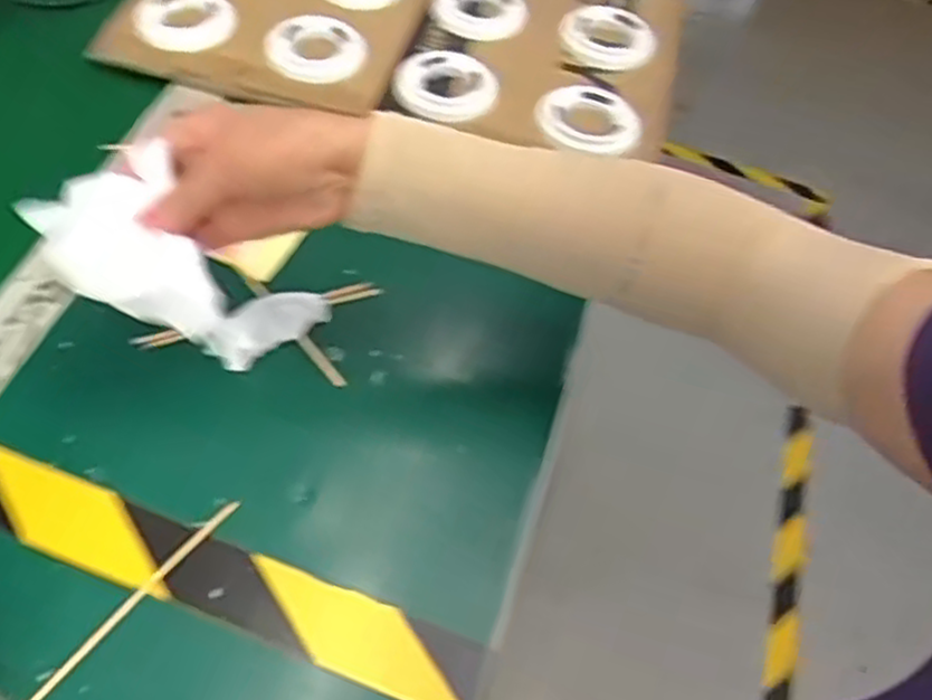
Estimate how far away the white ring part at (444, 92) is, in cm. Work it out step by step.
Edges: (391, 88), (499, 88)
Actual size ≈ 8.1 cm
Size in pixels = 499 - 391 = 108 px
Focal length ≈ 840 px
Distance from the camera = focal length * actual size / size in pixels = 840 * 8.1 / 108 = 63.0 cm
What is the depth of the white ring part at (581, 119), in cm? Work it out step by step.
Edges: (534, 110), (642, 129)
Actual size ≈ 8.0 cm
Size in pixels = sqrt((642 - 534)^2 + (129 - 110)^2) = 110 px
Distance from the camera = focal length * actual size / size in pixels = 840 * 8.0 / 110 = 61.1 cm
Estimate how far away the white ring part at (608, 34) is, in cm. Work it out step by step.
Edges: (559, 39), (656, 39)
Actual size ≈ 7.8 cm
Size in pixels = 656 - 559 = 97 px
Distance from the camera = focal length * actual size / size in pixels = 840 * 7.8 / 97 = 67.5 cm
